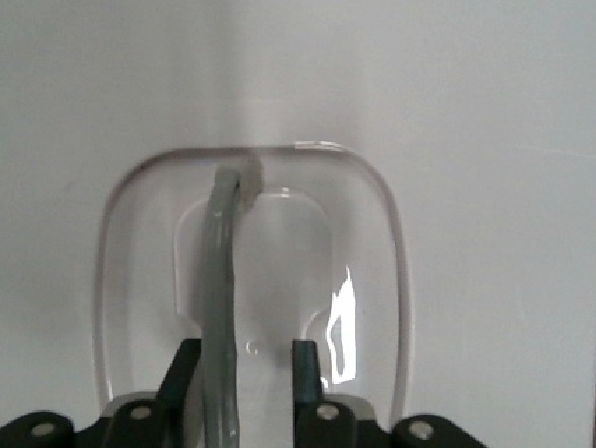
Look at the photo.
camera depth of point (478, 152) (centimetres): 16.8
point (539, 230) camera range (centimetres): 17.5
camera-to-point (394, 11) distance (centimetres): 15.6
